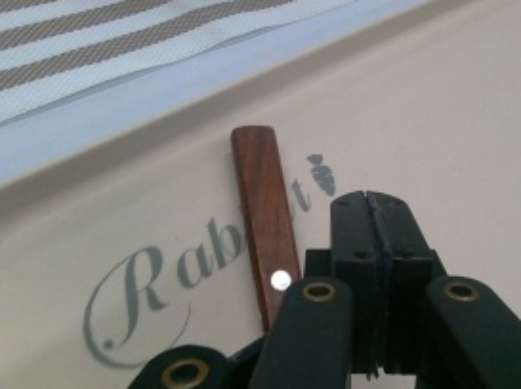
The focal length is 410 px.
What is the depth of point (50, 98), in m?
0.155
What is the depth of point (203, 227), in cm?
13.8
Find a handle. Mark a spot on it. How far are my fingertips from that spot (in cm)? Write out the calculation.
Where the fingertips would meet: at (360, 245), depth ≈ 11.2 cm
Handle: at (262, 201), depth ≈ 13.7 cm
Forward = object depth − fingertip depth = 13.7 − 11.2 = 2.5 cm
Right of the fingertips ≈ -3.0 cm
Down from the fingertips ≈ -1.3 cm
Distance = √(forward² + right² + down²) = √(2.5² + (-3.0)² + (-1.3)²) = 4.1 cm
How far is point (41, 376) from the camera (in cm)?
10.7
